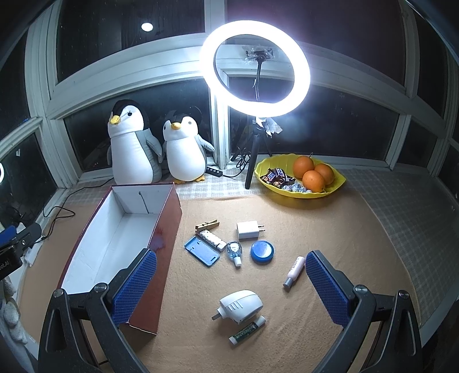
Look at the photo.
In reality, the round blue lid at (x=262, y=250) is 49 millimeters wide.
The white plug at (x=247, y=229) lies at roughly 391 millimeters from the camera.
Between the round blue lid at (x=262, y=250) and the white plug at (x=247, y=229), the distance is 58 millimeters.
